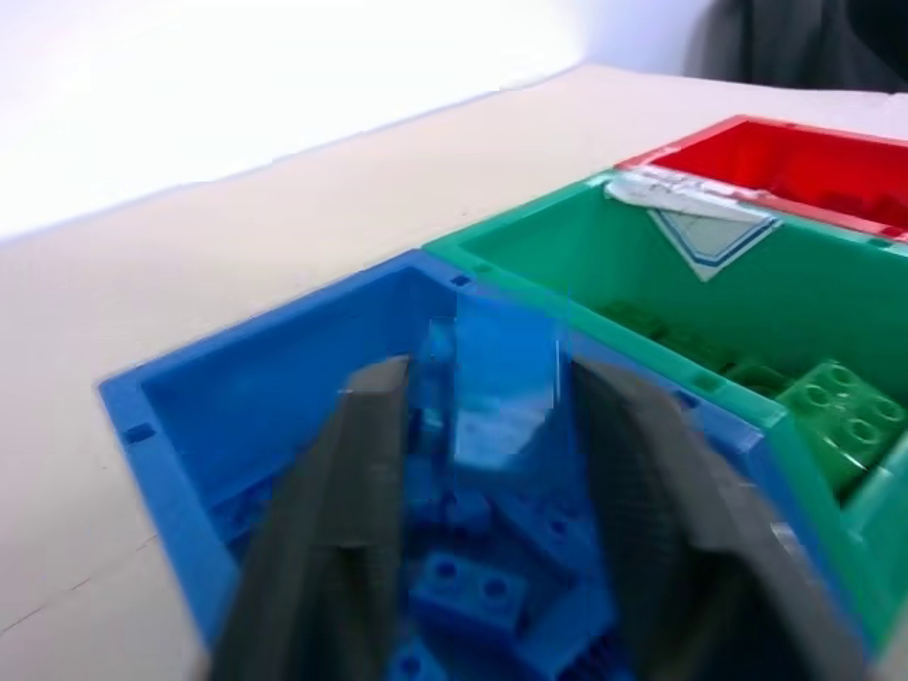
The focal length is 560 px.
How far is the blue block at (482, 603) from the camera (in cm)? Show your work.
True span ≈ 3.3 cm
Edge pixels: (417, 582), (520, 616)
Span in the image = √((520 − 417)² + (616 − 582)²) = 108 px
Depth = focal length × true span ÷ span in the image = 560 × 3.3 ÷ 108 = 17.1 cm
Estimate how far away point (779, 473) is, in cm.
13.3
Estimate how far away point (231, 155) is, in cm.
54.5
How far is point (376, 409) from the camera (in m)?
0.07
